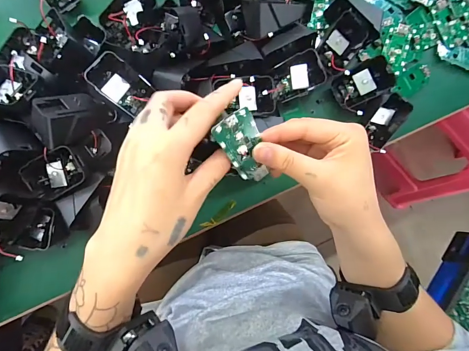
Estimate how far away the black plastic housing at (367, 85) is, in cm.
37.8
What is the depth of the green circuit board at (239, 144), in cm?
23.8
